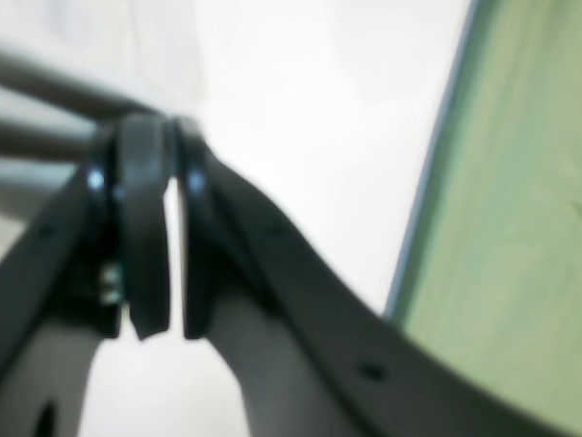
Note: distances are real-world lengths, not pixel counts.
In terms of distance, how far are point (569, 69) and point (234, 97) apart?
23.6 centimetres

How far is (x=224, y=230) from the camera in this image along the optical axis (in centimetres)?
8.8

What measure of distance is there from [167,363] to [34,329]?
6.62 inches

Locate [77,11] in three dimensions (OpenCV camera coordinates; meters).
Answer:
(-0.070, -0.069, 0.161)

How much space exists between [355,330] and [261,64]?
18.2 cm

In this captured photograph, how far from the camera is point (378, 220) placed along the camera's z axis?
0.285m

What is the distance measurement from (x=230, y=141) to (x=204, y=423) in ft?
0.410

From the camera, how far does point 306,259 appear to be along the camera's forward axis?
82 mm

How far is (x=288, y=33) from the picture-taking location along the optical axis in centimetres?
23.7

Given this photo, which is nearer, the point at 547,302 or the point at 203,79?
the point at 203,79

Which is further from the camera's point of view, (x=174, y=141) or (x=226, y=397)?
(x=226, y=397)

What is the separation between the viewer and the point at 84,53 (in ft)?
0.538

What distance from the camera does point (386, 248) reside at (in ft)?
0.955

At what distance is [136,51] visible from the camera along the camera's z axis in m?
0.179

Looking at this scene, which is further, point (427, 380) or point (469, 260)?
point (469, 260)

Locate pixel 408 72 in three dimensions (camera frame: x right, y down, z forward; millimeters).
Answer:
(57, -75, 286)

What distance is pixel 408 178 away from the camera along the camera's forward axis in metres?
0.295

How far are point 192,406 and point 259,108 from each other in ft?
0.440

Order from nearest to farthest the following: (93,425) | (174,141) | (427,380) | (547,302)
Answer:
1. (427,380)
2. (174,141)
3. (93,425)
4. (547,302)

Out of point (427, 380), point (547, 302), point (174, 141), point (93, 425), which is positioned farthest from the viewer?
point (547, 302)

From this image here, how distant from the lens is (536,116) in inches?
13.65

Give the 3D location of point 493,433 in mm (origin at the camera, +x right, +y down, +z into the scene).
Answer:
(19, 20, 57)

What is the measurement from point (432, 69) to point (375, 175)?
2.62 inches
